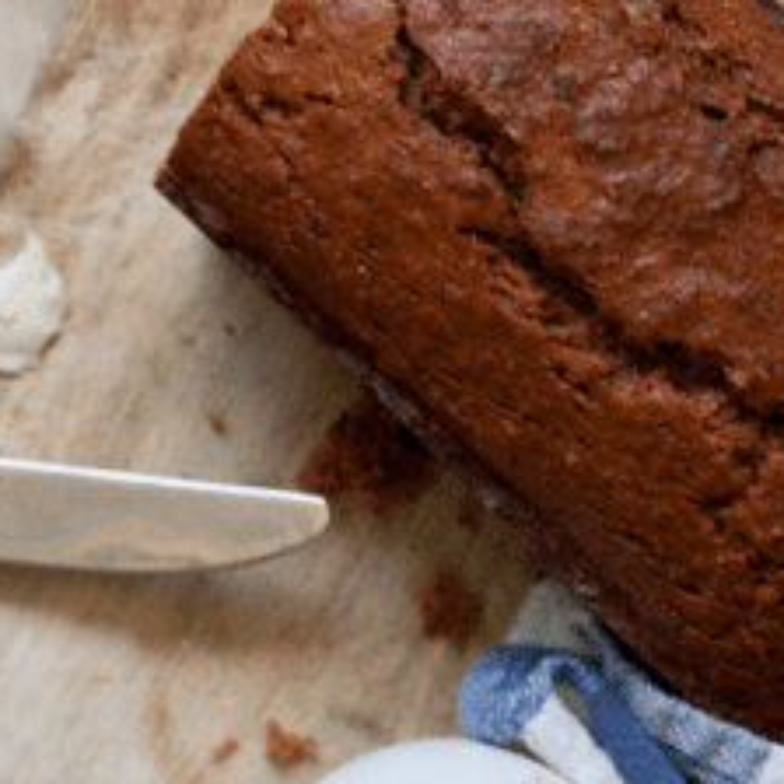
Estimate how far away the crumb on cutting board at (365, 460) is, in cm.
62.2
